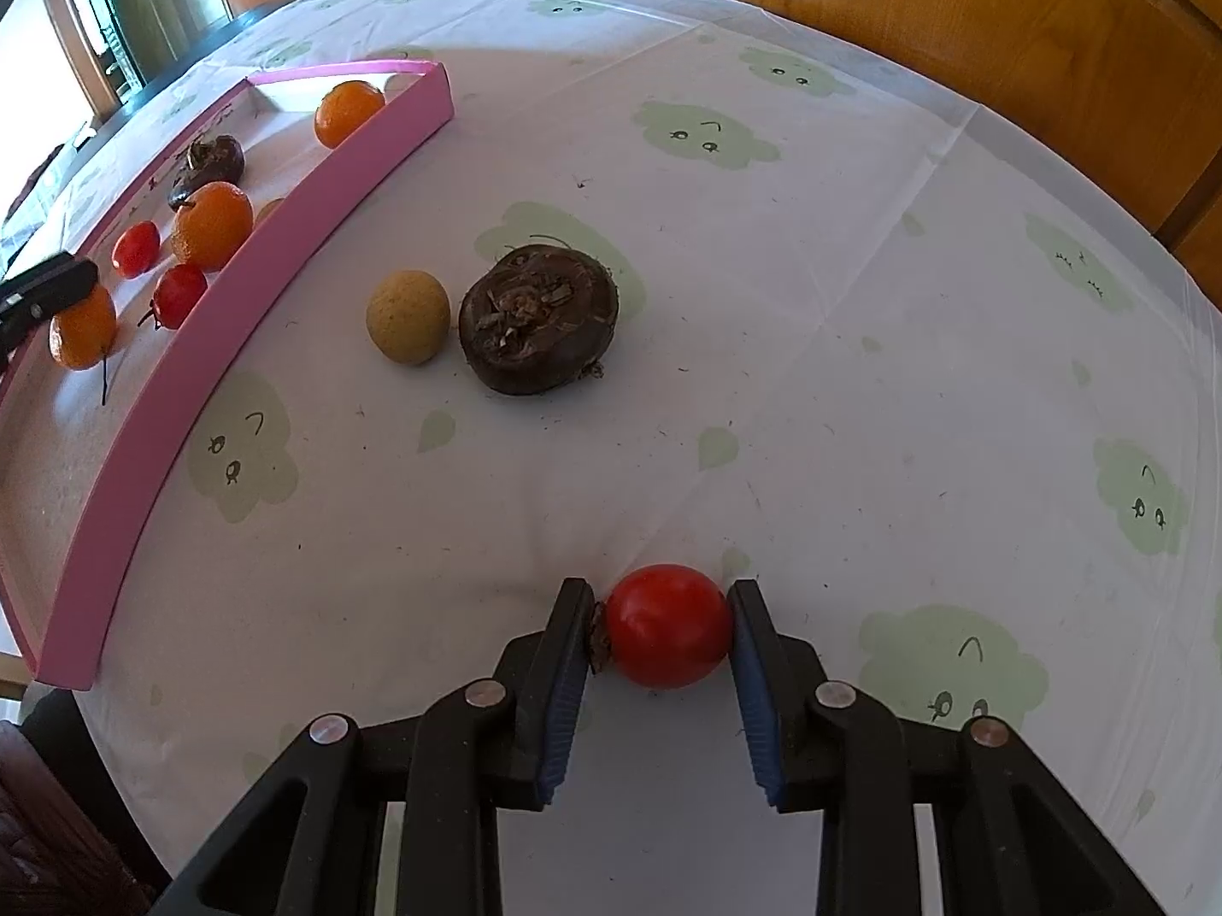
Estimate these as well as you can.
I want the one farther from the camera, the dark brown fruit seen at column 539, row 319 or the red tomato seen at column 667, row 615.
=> The dark brown fruit.
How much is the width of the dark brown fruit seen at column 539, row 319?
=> 1.7 inches.
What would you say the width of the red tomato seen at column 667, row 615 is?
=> 1.0 inches.
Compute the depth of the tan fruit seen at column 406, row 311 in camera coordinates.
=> 5.1 inches.
